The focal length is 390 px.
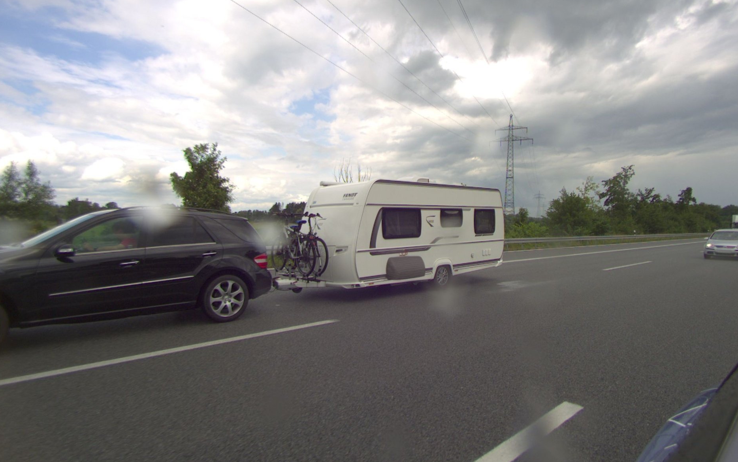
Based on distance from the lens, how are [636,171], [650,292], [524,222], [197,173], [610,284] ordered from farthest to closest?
[636,171] → [524,222] → [197,173] → [610,284] → [650,292]

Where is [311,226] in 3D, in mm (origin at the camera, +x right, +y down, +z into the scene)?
(-1229, -92, 8378)

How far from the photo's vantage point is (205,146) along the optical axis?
67.7 ft

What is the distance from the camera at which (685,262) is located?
16567 millimetres

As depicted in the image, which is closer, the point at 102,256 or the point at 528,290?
the point at 102,256

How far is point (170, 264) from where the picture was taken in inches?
220

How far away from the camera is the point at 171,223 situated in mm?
5950

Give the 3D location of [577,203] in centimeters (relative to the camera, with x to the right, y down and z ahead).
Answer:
(2333, -299, 4416)

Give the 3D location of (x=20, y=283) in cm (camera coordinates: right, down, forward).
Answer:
(-412, 60, 461)

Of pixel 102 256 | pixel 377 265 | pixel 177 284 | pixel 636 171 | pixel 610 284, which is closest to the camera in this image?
pixel 102 256

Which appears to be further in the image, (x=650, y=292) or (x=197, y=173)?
(x=197, y=173)

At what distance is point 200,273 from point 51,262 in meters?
1.77

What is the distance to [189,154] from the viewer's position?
20194 millimetres

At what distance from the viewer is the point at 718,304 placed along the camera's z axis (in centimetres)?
754

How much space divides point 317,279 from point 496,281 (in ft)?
16.9

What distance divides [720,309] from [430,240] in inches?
213

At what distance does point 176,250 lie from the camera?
5.75 metres

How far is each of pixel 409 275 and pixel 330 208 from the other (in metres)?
2.37

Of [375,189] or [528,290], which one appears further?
[528,290]

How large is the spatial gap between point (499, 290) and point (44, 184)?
17.0m

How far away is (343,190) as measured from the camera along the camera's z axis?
30.5ft

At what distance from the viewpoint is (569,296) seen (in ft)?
27.4

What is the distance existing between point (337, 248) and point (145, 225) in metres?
3.64
